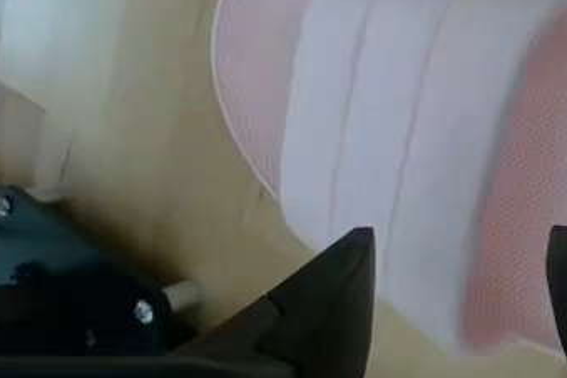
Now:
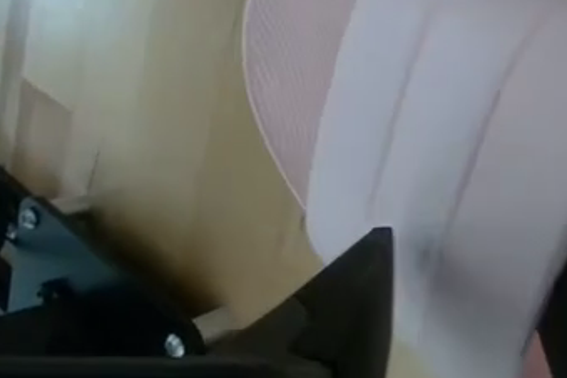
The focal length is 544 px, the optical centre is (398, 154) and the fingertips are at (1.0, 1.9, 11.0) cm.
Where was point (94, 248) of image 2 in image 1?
[67, 231]
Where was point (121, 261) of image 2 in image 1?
[93, 242]
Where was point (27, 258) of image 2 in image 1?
[0, 244]
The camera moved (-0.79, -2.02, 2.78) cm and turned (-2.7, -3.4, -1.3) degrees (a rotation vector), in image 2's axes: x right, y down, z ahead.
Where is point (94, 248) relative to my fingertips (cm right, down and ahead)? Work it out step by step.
Same point in image 1: (67, 231)
Lens distortion: small
Corrected for the turn = (67, 231) rotated by (2.7, 3.4, 1.3) degrees = (110, 196)
Parallax in y = 196 − 248 = -52 px
Pixels from centre = 196 − 154 = 42 px
Depth = (focal length × move down − pixels from centre × move ahead) / parallax = (544 × (-2.02) − 42 × 2.78) / (-52) = (-1098.88 − 116.76) / (-52) = -1215.64 / (-52) = 23.4 cm
Right of the camera ≈ -13.2 cm
Down from the camera ≈ 4.1 cm
From the fingertips = (right, down, depth) − fingertips = (-13.2, 4.1, 23.4) − (1.0, 1.9, 11.0) = (-14.2, 2.2, 12.4) cm
Between the fingers? no
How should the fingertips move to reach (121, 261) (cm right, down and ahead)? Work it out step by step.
Same point in image 1: (93, 242)
Lens distortion: small
Corrected for the turn = (93, 242) rotated by (2.7, 3.4, 1.3) degrees = (134, 207)
Parallax in y = 207 − 261 = -54 px
Pixels from centre = 207 − 154 = 53 px
Depth = (focal length × move down − pixels from centre × move ahead) / parallax = (544 × (-2.02) − 53 × 2.78) / (-54) = (-1098.88 − 147.34) / (-54) = -1246.22 / (-54) = 23.1 cm
Right of the camera = (x − centre x) × depth / focal length = (121 − 398) × 23.1 / 544 = -11.8 cm
Down from the camera = (y − centre y) × depth / focal length = (261 − 154) × 23.1 / 544 = 4.5 cm
From the fingertips = (right, down, depth) − fingertips = (-11.8, 4.5, 23.1) − (1.0, 1.9, 11.0) = (-12.8, 2.6, 12.1) cm
Between the fingers? no
